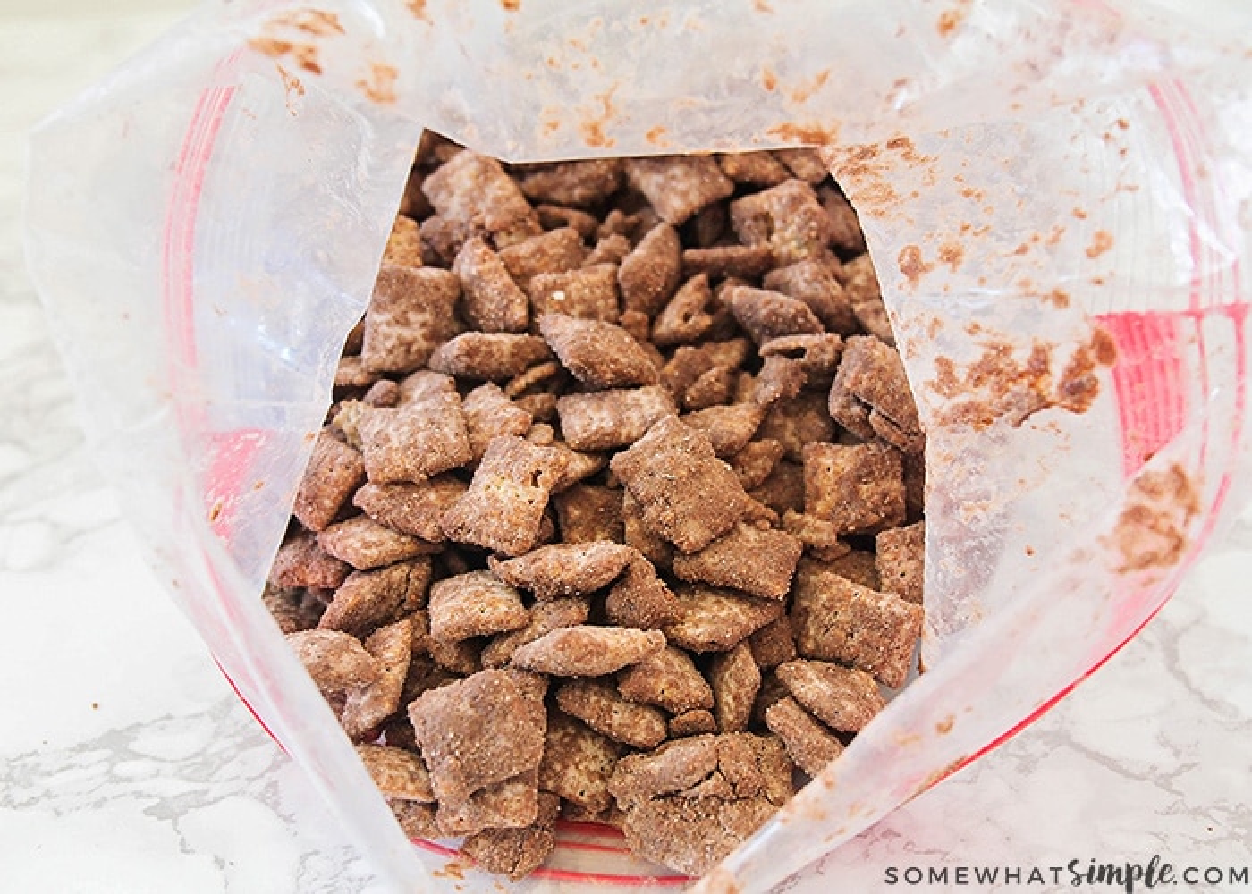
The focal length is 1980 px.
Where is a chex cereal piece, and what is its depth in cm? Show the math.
Position in the image: (587, 649)
Endpoints: (512, 658), (664, 642)
Size in pixels = √((664 - 512)² + (658 - 642)²) = 153 px
Actual size ≈ 2.4 cm
Depth = focal length · actual size / size in pixels = 1980 · 2.4 / 153 = 31.1 cm
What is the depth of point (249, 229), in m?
0.335
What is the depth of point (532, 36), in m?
0.320
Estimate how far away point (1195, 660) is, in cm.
35.6
